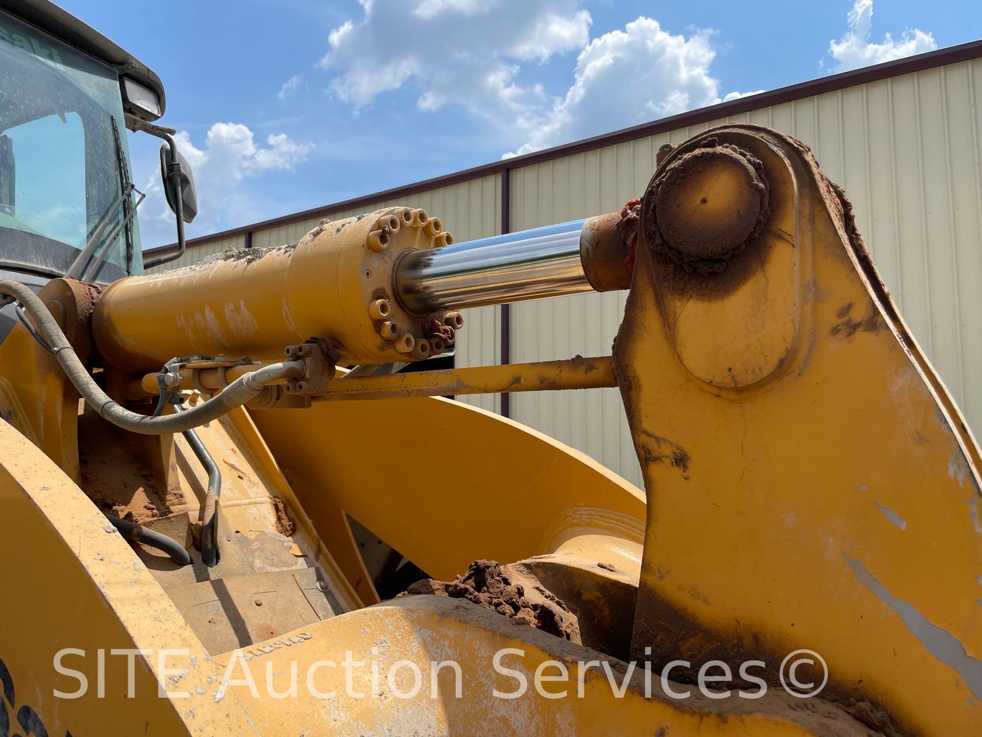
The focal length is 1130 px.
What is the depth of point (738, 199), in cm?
190.7
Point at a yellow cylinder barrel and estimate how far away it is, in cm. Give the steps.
Pixel: (269, 298)
Edges: (95, 331), (434, 242)
Span in pixels = √((434 − 95)² + (331 − 242)²) = 350 px
Real span ≈ 77.8 cm
Depth = focal length × real span / span in pixels = 1130 × 77.8 / 350 = 251.2 cm
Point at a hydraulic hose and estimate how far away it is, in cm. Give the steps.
Pixel: (209, 497)
Edges: (181, 407), (215, 564)
Span in pixels = √((215 − 181)² + (564 − 407)²) = 161 px
Real span ≈ 40.7 cm
Depth = focal length × real span / span in pixels = 1130 × 40.7 / 161 = 285.7 cm
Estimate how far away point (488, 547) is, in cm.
323.5
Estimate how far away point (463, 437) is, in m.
3.240
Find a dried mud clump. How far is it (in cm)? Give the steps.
Pixel: (506, 595)
Edges: (412, 583), (575, 617)
Span in pixels = √((575 − 412)² + (617 − 583)²) = 167 px
Real span ≈ 33.6 cm
Depth = focal length × real span / span in pixels = 1130 × 33.6 / 167 = 227.4 cm
